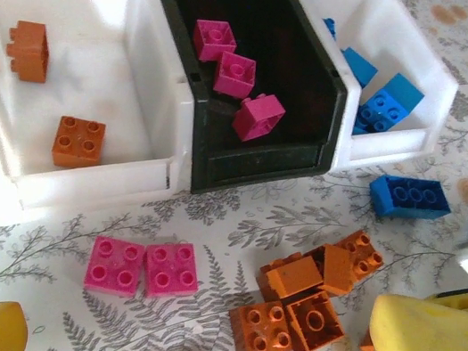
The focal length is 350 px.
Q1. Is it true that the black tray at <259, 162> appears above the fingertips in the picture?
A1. Yes.

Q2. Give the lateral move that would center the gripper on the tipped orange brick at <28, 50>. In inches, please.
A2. Maybe 4.8 inches left.

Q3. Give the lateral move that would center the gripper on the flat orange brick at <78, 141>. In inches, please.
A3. Maybe 3.2 inches left.

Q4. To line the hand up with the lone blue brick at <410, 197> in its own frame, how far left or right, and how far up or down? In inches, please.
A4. Shift 7.5 inches right and 2.6 inches down.

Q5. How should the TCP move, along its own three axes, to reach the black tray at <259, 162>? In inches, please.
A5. The gripper should go 1.9 inches right, 0.8 inches down and 6.5 inches forward.

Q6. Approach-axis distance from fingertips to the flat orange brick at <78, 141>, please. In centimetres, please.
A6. 16.2 centimetres ahead.

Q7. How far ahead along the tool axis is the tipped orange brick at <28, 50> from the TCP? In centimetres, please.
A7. 20.0 centimetres.

